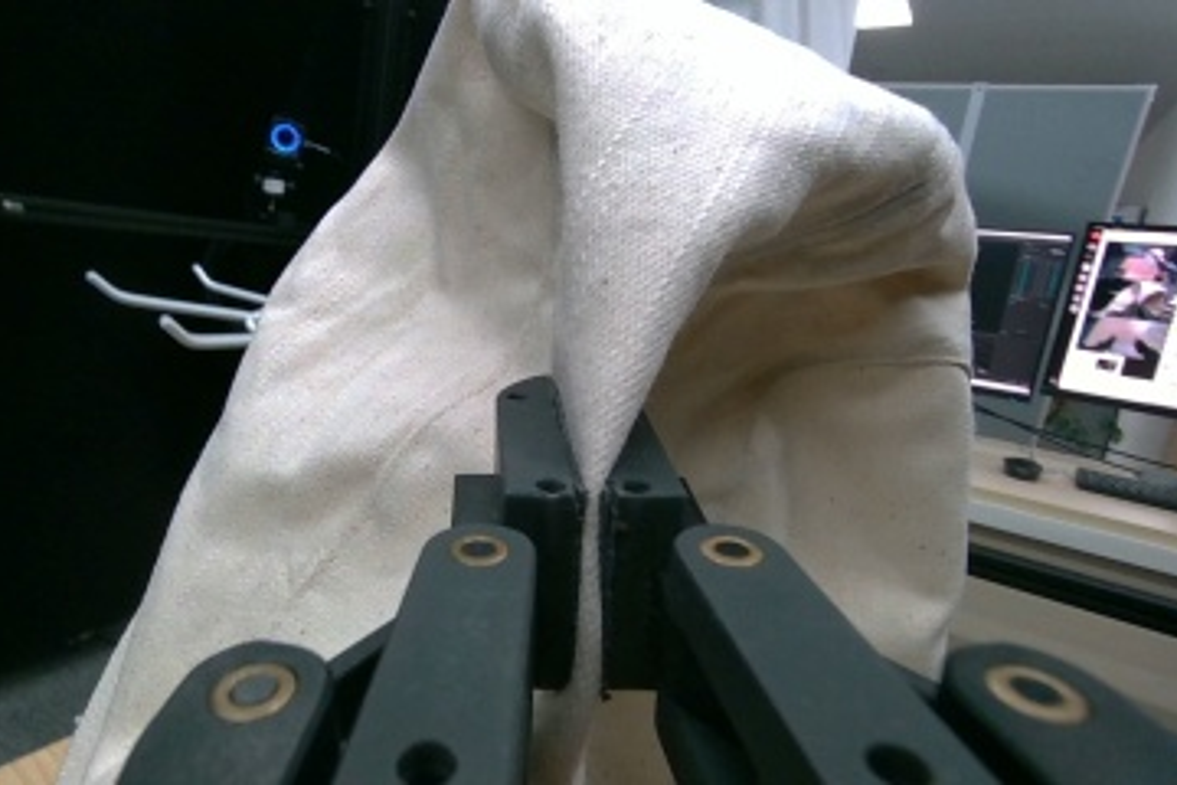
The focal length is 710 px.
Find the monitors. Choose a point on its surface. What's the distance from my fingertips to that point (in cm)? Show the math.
Where the fingertips would meet: at (555, 433), depth ≈ 11.2 cm
Monitors: at (1113, 322), depth ≈ 133.4 cm
Forward = object depth - fingertip depth = 133.4 - 11.2 = 122.2 cm
Right of the fingertips ≈ 115.3 cm
Down from the fingertips ≈ -13.8 cm
Distance = sqrt(forward^2 + right^2 + down^2) = sqrt(122.2^2 + 115.3^2 + (-13.8)^2) = 168.6 cm
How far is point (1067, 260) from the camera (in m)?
1.38
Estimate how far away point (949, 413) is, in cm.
16.2
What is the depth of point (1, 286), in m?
1.18
